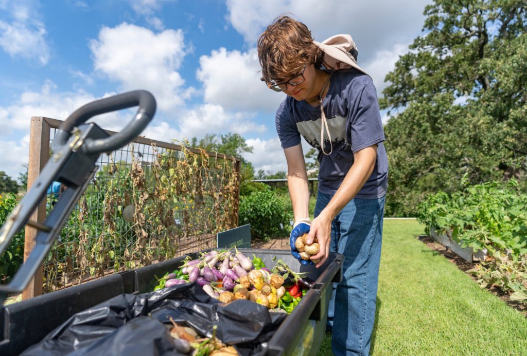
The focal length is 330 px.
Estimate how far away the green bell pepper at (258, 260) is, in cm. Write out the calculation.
Edge pixels: (254, 254), (259, 269)
Actual size ≈ 9.3 cm
Size in the image = √((259 - 254)² + (269 - 254)²) = 16 px
Distance = focal length × actual size / size in the image = 330 × 9.3 / 16 = 191.8 cm
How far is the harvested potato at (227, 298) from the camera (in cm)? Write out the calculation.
Edge pixels: (218, 297), (235, 297)
Actual size ≈ 7.1 cm
Size in the image = 235 - 218 = 17 px
Distance = focal length × actual size / size in the image = 330 × 7.1 / 17 = 137.8 cm
